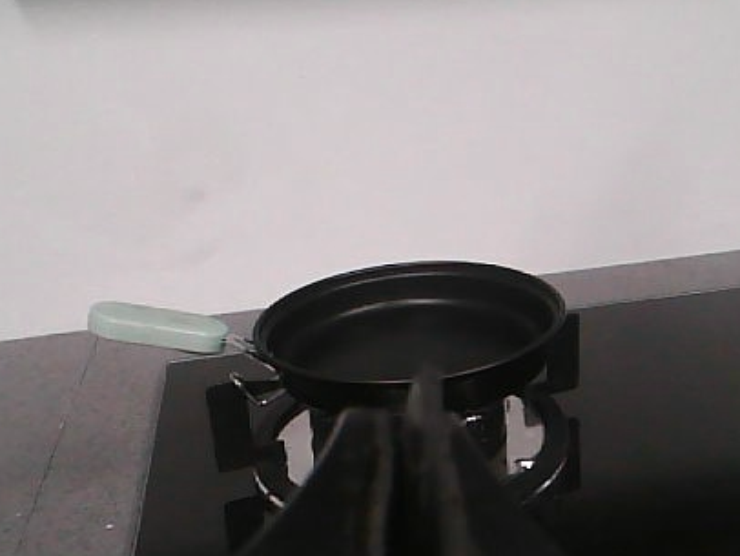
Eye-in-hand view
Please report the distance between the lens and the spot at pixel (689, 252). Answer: 31.7 inches
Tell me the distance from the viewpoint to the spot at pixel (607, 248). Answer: 31.2 inches
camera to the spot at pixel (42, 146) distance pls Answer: 27.2 inches
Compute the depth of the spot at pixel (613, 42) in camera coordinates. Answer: 28.6 inches
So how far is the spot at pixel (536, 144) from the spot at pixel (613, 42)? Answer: 4.0 inches
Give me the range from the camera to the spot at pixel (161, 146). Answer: 27.7 inches
